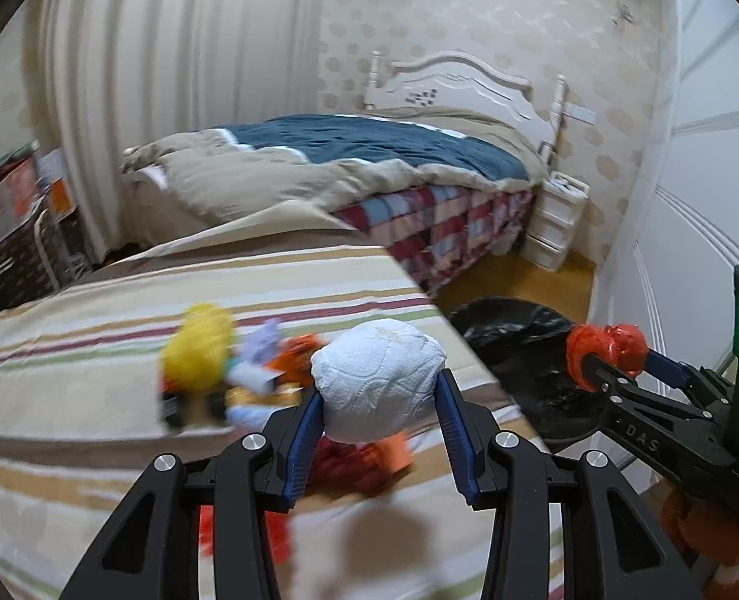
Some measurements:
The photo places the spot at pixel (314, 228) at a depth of 0.41 metres.
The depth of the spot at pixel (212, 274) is 0.34 metres.
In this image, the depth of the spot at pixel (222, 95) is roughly 1.56 metres.
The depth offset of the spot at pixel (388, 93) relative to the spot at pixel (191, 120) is 0.74 metres.
